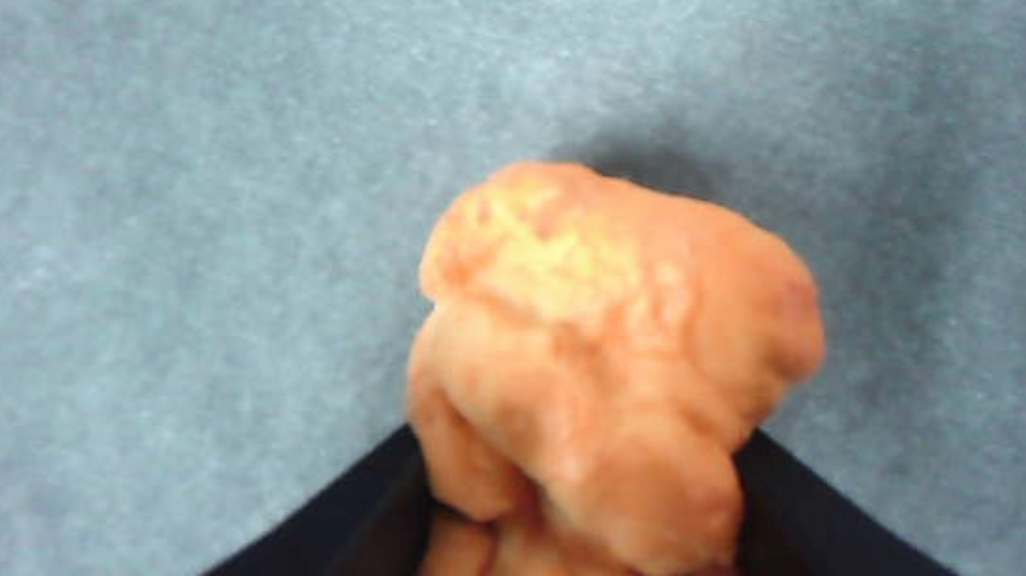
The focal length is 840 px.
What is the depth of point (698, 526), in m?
0.09
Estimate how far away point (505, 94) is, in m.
0.14
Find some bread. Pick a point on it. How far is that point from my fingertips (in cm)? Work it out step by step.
Where the fingertips would meet: at (578, 431), depth ≈ 12.3 cm
Bread: at (616, 344), depth ≈ 9.2 cm
Forward = object depth - fingertip depth = 9.2 - 12.3 = -3.1 cm
Right of the fingertips ≈ 0.4 cm
Down from the fingertips ≈ -1.7 cm
Total distance = sqrt(forward^2 + right^2 + down^2) = sqrt((-3.1)^2 + 0.4^2 + (-1.7)^2) = 3.6 cm
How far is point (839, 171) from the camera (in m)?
0.14
